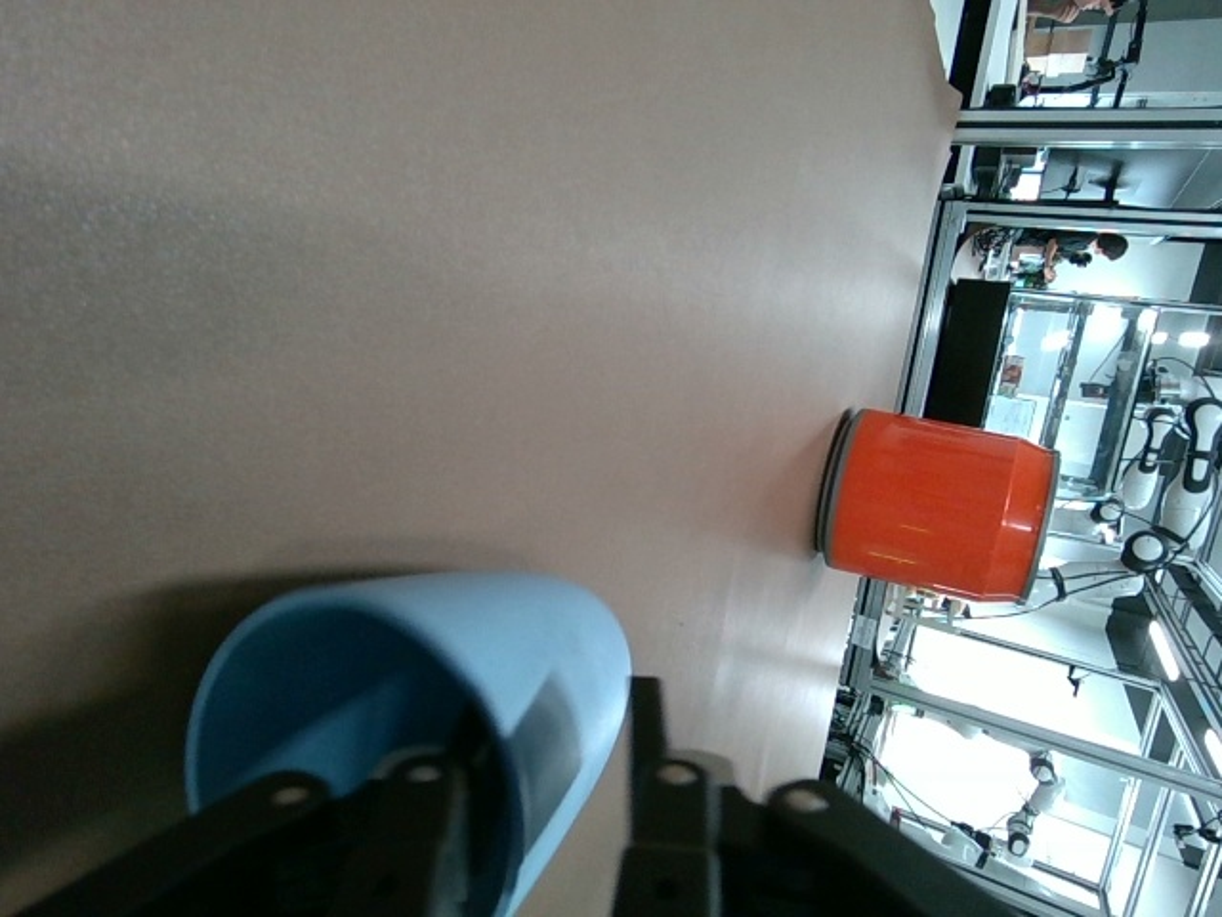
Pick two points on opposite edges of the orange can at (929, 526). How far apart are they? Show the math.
Actual size ≈ 16.5 cm
Endpoints: (917, 586), (952, 425)
Size in the image = √((952 - 917)² + (586 - 425)²) = 165 px
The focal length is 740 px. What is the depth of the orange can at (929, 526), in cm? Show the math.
Distance from the camera = focal length × actual size / size in the image = 740 × 16.5 / 165 = 74.0 cm
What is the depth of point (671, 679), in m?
0.442
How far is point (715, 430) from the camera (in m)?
0.423
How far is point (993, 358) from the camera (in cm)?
165.3
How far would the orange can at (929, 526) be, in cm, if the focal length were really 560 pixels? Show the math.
Distance from the camera = focal length × actual size / size in the image = 560 × 16.5 / 165 = 56.0 cm
